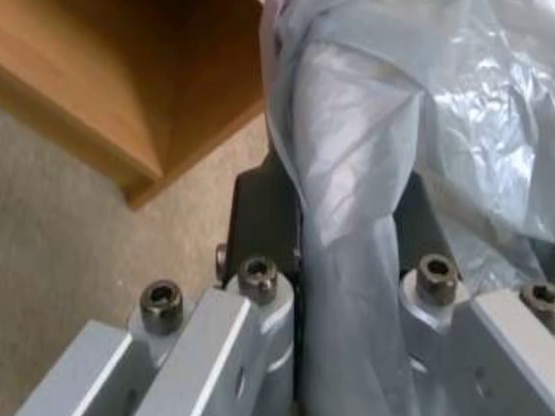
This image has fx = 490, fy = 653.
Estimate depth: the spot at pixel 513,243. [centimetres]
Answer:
Somewhere near 14.2 cm.
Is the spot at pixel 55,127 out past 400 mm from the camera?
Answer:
yes
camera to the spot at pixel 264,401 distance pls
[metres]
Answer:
Somewhere near 0.100 m.
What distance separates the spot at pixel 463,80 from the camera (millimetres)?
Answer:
Somewhere near 124 mm.
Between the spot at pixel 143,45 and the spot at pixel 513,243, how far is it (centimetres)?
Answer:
Roughly 48.8 cm in a straight line.
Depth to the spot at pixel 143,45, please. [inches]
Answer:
I'd estimate 21.6 in.
